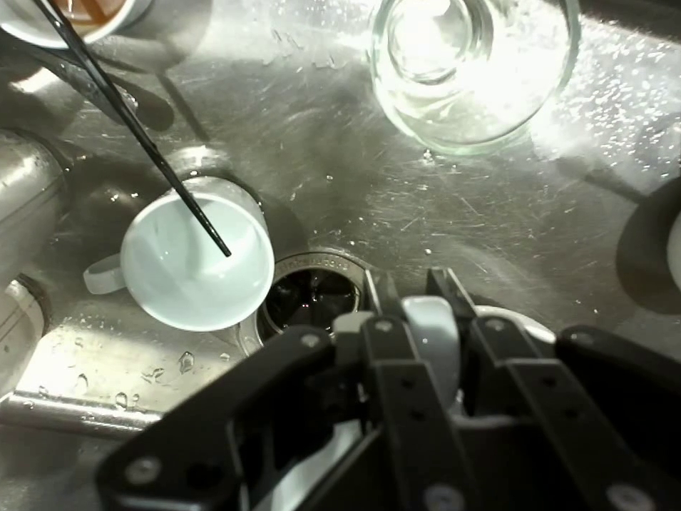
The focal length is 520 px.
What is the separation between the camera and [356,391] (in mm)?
124

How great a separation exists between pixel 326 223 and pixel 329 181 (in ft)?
0.101

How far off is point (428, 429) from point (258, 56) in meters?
0.291

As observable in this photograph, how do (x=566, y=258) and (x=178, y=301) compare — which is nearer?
(x=178, y=301)

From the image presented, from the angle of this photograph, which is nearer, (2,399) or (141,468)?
(141,468)

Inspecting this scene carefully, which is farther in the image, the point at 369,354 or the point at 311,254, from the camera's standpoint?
the point at 311,254

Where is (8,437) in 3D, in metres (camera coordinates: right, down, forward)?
(-0.248, 0.136, 0.381)

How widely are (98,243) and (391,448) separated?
1.107 ft

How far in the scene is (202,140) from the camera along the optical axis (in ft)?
1.121

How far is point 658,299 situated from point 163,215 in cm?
37.2

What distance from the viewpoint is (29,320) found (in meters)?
0.345

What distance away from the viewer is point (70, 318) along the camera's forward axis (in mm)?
381

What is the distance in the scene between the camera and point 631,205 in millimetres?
385

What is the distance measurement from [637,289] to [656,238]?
0.136ft

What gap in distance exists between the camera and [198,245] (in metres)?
0.300

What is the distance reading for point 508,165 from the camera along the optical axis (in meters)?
0.366

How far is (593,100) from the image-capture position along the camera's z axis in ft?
1.150

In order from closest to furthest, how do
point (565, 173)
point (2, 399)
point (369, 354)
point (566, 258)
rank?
1. point (369, 354)
2. point (2, 399)
3. point (565, 173)
4. point (566, 258)

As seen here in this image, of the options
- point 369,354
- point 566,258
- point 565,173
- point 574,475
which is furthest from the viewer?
point 566,258

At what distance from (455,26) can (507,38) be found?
1.82 inches

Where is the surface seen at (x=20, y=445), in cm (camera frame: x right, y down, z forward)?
(-24.0, 14.3, 38.2)

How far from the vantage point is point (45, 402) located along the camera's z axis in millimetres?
390

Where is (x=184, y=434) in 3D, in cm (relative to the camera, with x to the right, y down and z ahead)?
(-2.7, 3.1, 9.0)
